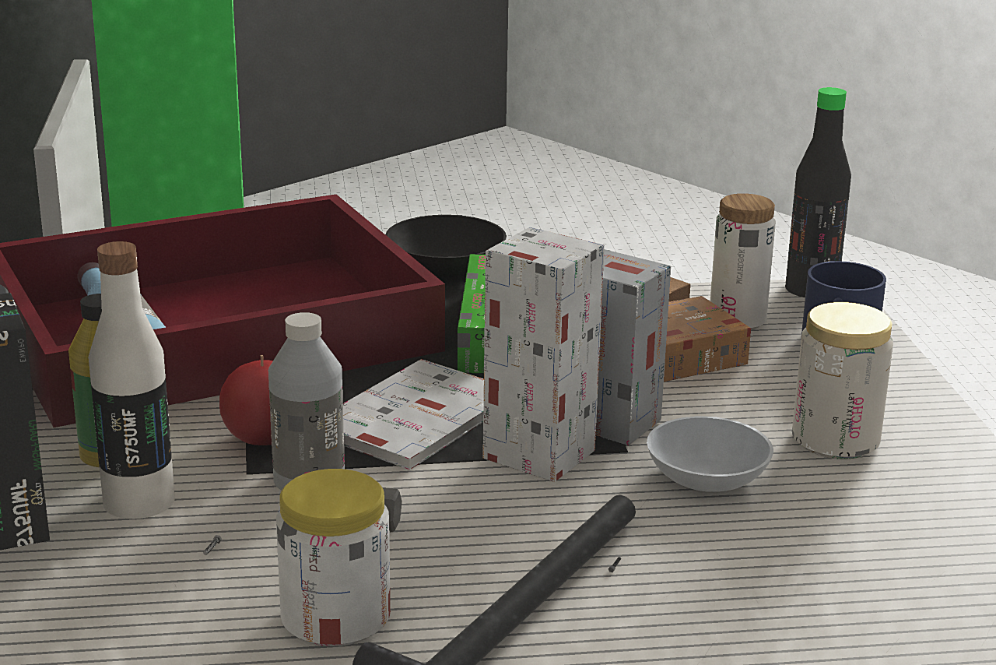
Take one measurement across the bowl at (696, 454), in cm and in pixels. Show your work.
Real span ≈ 10.7 cm
Edge pixels: (650, 454), (772, 454)
Span in the image = 772 - 650 = 122 px
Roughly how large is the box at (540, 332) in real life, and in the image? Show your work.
Real span ≈ 21.5 cm
Edge pixels: (534, 475), (545, 231)
Span in the image = sqrt((545 - 534)^2 + (475 - 231)^2) = 244 px
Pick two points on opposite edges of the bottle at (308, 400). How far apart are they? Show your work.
Real span ≈ 6.1 cm
Edge pixels: (270, 402), (342, 399)
Span in the image = sqrt((342 - 270)^2 + (402 - 399)^2) = 72 px
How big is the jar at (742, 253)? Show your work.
Real span ≈ 13.2 cm
Edge pixels: (737, 319), (748, 194)
Span in the image = sqrt((748 - 737)^2 + (319 - 194)^2) = 125 px
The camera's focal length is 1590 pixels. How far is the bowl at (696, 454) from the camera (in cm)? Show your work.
Depth = focal length * real span / span in the image = 1590 * 10.7 / 122 = 139.5 cm
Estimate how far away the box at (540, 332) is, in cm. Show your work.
Depth = focal length * real span / span in the image = 1590 * 21.5 / 244 = 140.1 cm
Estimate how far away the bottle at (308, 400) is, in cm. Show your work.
Depth = focal length * real span / span in the image = 1590 * 6.1 / 72 = 134.7 cm
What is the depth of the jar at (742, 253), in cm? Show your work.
Depth = focal length * real span / span in the image = 1590 * 13.2 / 125 = 167.9 cm
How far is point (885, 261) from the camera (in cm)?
422.1
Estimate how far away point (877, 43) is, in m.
4.165
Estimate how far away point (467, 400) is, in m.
1.512
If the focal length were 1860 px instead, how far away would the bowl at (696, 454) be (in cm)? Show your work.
Depth = focal length * real span / span in the image = 1860 * 10.7 / 122 = 163.1 cm
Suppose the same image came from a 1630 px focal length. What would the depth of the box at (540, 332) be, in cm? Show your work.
Depth = focal length * real span / span in the image = 1630 * 21.5 / 244 = 143.6 cm
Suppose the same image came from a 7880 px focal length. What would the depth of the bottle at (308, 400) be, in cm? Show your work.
Depth = focal length * real span / span in the image = 7880 * 6.1 / 72 = 667.6 cm
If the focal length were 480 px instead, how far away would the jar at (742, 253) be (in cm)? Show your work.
Depth = focal length * real span / span in the image = 480 * 13.2 / 125 = 50.7 cm
